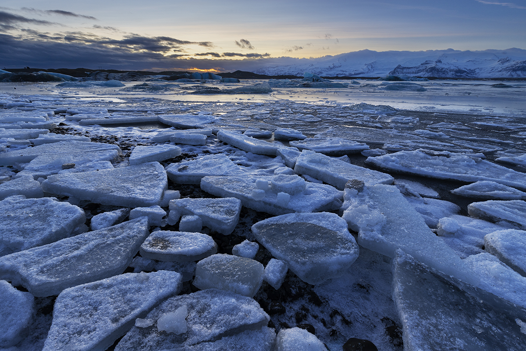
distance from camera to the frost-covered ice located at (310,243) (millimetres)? approximately 1630 millimetres
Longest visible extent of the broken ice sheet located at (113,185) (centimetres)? approximately 99.9 centimetres
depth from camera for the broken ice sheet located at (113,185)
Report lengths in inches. approximately 87.8 inches
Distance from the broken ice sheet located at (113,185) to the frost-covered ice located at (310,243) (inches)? approximately 64.0 inches
